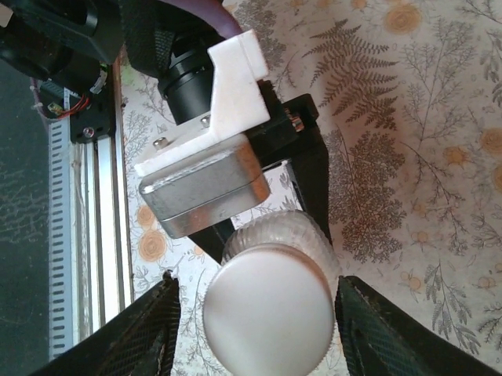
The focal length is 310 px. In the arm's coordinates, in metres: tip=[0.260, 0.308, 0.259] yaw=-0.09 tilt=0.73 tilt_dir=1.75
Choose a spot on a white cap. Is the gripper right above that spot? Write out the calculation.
White cap: pixel (267, 309)
Spot straight below the gripper: (258, 292)
Offset right in the picture ~ 0.004 m
Offset up in the picture ~ -0.004 m
Picture right, in the arm's axes = (cos(yaw), sin(yaw)) = (cos(-0.09), sin(-0.09)) = (0.996, -0.090)
Picture up, in the arm's axes = (-sin(yaw), cos(yaw)) = (0.090, 0.996)
Move = offset right * picture right + offset up * picture up = 0.004 * (0.996, -0.090) + (-0.004) * (0.090, 0.996) = (0.004, -0.004) m
New position = tip + move = (0.260, 0.308) + (0.004, -0.004) = (0.264, 0.304) m
Distance to move = sqrt(0.004**2 + (-0.004)**2) = 0.006 m
Lined up (within 0.02 m)? 0.006 < 0.02, so yes
